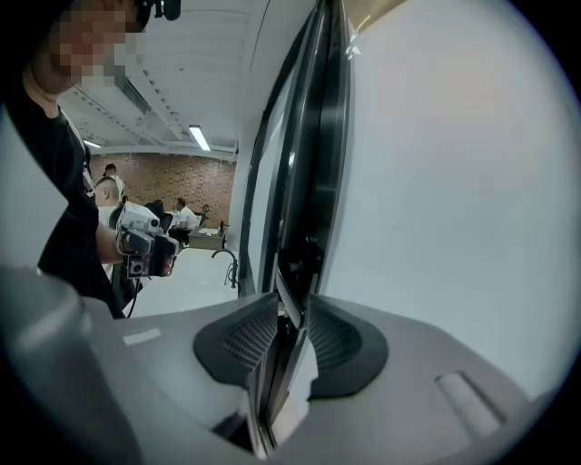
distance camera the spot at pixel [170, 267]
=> About 9.1 inches.
